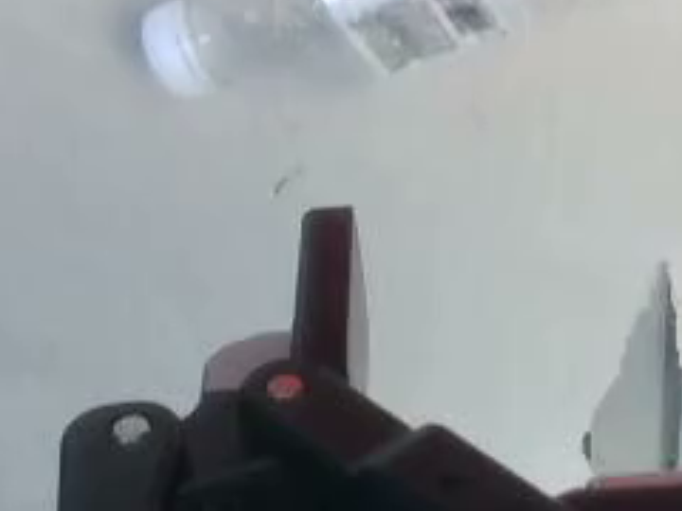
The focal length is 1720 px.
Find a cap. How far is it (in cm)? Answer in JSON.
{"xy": [169, 35], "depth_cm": 56.8}
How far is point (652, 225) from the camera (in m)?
0.678
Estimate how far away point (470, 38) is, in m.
0.549
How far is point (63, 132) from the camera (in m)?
0.642
